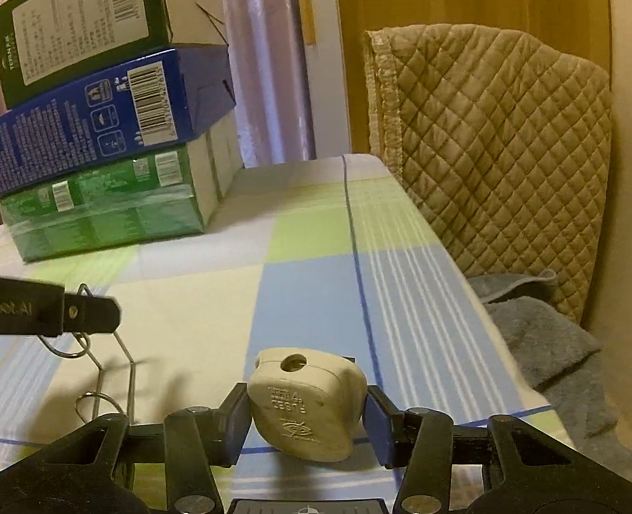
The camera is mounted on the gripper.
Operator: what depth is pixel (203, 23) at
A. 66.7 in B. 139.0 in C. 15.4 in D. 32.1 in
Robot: C. 15.4 in
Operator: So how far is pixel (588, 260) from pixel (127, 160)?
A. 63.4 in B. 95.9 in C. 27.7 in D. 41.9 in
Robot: C. 27.7 in
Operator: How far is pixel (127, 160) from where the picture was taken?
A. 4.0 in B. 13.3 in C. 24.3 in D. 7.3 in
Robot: B. 13.3 in
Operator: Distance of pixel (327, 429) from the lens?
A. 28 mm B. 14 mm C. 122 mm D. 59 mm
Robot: C. 122 mm
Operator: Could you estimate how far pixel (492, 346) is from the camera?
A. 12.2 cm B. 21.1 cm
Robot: B. 21.1 cm
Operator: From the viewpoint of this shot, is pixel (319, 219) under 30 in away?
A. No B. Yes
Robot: B. Yes
